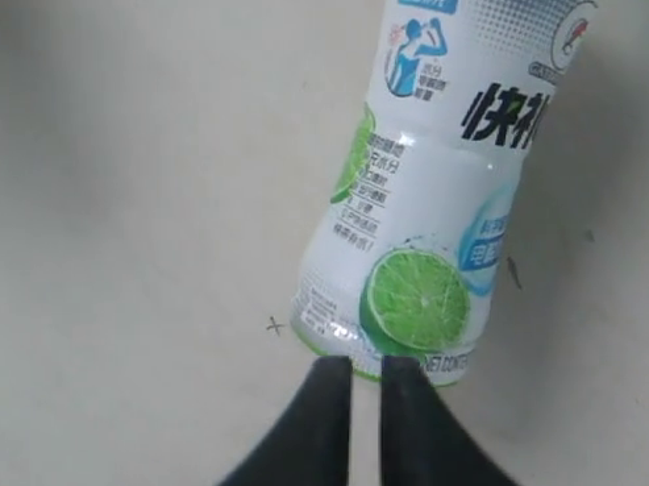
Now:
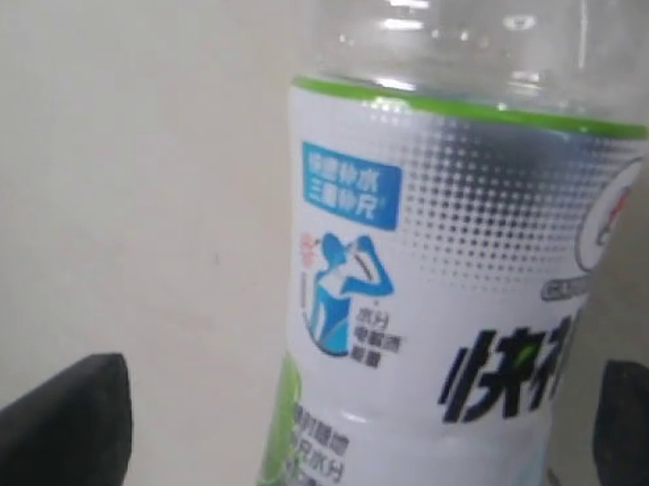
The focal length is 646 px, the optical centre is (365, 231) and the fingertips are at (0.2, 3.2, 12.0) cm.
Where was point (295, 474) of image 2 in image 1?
[365, 175]
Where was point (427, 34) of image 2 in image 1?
out of view
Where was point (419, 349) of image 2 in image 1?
[456, 89]
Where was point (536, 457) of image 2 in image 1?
[510, 184]
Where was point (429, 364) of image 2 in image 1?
[460, 98]
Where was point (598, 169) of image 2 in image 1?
out of view
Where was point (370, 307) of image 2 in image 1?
[431, 63]
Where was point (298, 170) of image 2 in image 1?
out of view
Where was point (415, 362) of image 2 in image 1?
[452, 97]
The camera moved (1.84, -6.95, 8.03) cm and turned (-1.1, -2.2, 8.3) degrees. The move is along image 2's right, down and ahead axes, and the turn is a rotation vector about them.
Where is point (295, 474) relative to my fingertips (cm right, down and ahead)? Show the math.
In image 1: (365, 175)
Lens distortion: small
Without the rotation = (365, 175) rotated by (1.1, 2.2, -8.3) degrees = (381, 161)
Shift in y = 161 - 474 = -313 px
Pixels from centre = 161 - 231 = -70 px
Depth = (focal length × move down - pixels from centre × move ahead) / shift = (646 × (-6.95) - (-70) × 8.03) / (-313) = (-4489.7 - (-562.1)) / (-313) = -3927.6 / (-313) = 12.5 cm
Right of the camera = (x - centre x) × depth / focal length = (295 - 365) × 12.5 / 646 = -1.4 cm
Down from the camera = (y - centre y) × depth / focal length = (474 - 231) × 12.5 / 646 = 4.7 cm
From the fingertips = (right, down, depth) - fingertips = (-1.4, 4.7, 12.5) - (0.2, 3.2, 12.0) = (-1.6, 1.5, 0.5) cm
Between the fingers? maybe
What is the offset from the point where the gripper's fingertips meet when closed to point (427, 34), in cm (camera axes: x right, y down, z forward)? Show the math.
In image 1: out of view, so can't triangulate
Estimated depth ≈ 10.5 cm
Right of the camera = (x - centre x) × depth / focal length = (427 - 365) × 10.5 / 646 = 1.0 cm
Down from the camera = (y - centre y) × depth / focal length = (34 - 231) × 10.5 / 646 = -3.2 cm
From the fingertips = (right, down, depth) - fingertips = (1.0, -3.2, 10.5) - (0.2, 3.2, 12.0) = (0.8, -6.4, -1.5) cm
Between the fingers? no
